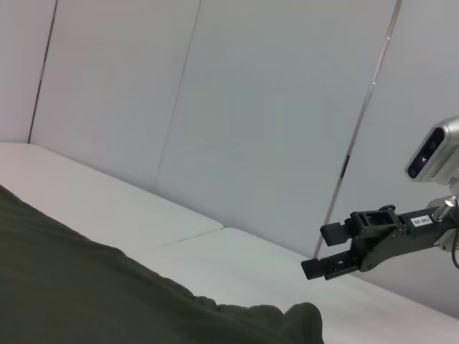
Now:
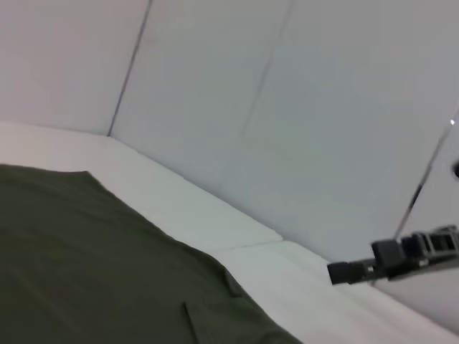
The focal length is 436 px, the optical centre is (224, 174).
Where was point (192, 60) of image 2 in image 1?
[108, 52]
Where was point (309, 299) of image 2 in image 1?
[251, 284]
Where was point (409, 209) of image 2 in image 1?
[341, 180]
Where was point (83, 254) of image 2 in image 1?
out of view
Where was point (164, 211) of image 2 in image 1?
[92, 215]
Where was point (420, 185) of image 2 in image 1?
[348, 155]
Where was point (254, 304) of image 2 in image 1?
[191, 301]
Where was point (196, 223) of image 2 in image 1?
[129, 224]
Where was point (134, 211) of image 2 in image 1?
[56, 220]
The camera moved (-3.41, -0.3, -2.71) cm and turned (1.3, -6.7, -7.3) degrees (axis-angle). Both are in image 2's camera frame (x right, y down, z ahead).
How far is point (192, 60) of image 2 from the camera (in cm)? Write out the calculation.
Same point in image 1: (108, 52)
Lens distortion: small
Without the rotation = (108, 52) rotated by (-1.3, 6.7, 7.3) degrees = (177, 55)
Shift in x = 177 - 192 = -15 px
Pixels from centre = 177 - 224 = -47 px
Depth = (focal length * move right - pixels from centre * move ahead) / shift = (436 * (-3.41) - (-47) * (-2.71)) / (-15) = (-1486.76 - 127.37) / (-15) = -1614.13 / (-15) = 107.6 cm
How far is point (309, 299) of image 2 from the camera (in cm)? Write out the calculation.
Same point in image 1: (251, 284)
Lens distortion: small
Without the rotation = (251, 284) rotated by (-1.3, 6.7, 7.3) degrees = (288, 302)
Shift in x = 288 - 309 = -21 px
Pixels from centre = 288 - 224 = 64 px
Depth = (focal length * move right - pixels from centre * move ahead) / shift = (436 * (-3.41) - 64 * (-2.71)) / (-21) = (-1486.76 - (-173.44)) / (-21) = -1313.32 / (-21) = 62.5 cm
